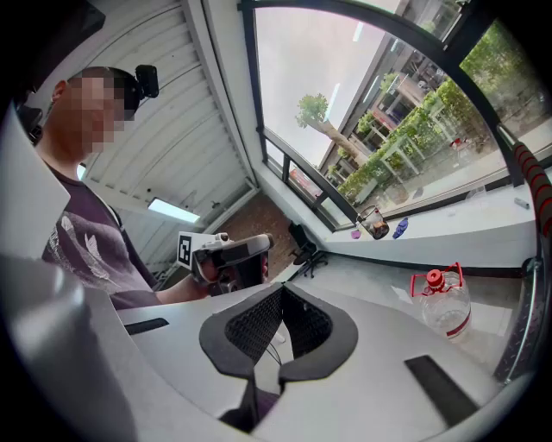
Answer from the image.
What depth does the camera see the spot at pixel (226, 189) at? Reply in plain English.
Somewhere near 3.10 m.

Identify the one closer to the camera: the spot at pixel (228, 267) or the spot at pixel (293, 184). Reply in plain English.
Going with the spot at pixel (228, 267).

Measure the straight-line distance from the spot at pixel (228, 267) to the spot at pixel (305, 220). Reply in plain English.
That's roughly 2.43 m.

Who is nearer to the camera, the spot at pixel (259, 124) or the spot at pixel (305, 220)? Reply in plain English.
Closer: the spot at pixel (259, 124)

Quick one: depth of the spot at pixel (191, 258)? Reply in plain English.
Close to 0.20 m.

